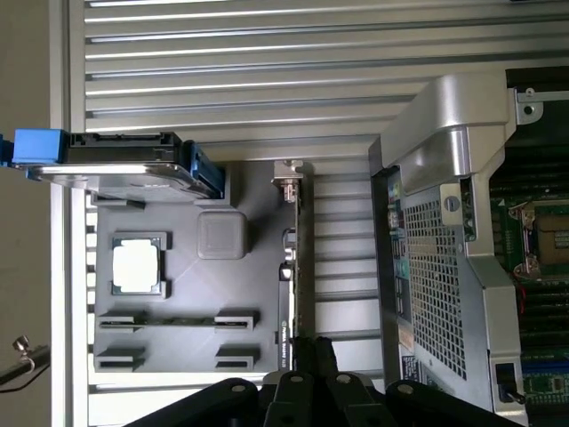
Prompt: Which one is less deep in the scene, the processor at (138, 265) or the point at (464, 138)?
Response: the point at (464, 138)

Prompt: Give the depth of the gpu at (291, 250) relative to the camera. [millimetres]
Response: 274 millimetres

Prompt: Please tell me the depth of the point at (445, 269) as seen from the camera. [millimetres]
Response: 226 millimetres

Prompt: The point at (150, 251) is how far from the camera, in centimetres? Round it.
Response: 34 centimetres

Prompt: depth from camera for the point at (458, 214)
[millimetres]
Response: 201 millimetres

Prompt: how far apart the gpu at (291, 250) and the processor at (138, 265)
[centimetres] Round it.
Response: 16 centimetres

